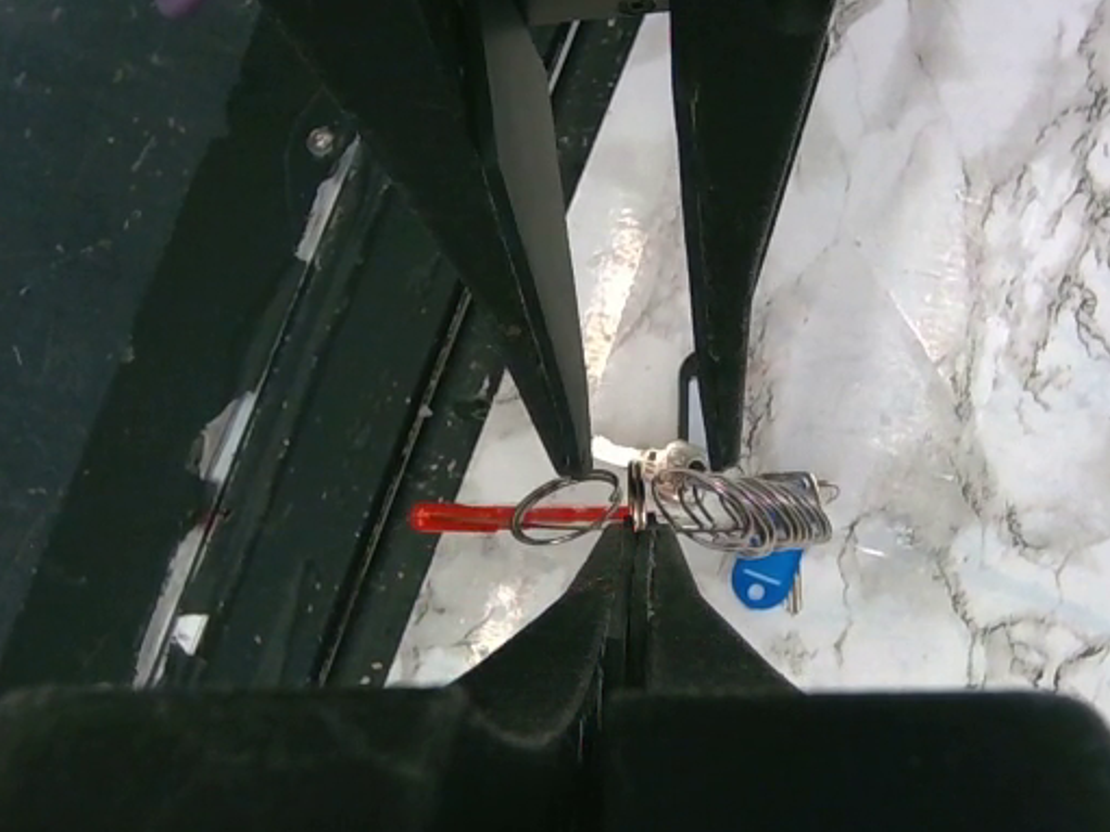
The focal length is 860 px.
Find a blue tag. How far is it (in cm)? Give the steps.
Pixel: (761, 578)
Endpoints: (732, 586), (796, 576)
Size in pixels = √((796 − 732)² + (586 − 576)²) = 65 px
Actual size ≈ 2.4 cm
Depth = focal length × actual size / size in pixels = 860 × 2.4 / 65 = 31.8 cm
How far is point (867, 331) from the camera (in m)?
0.33
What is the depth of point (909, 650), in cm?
31.3
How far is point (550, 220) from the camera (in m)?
0.14
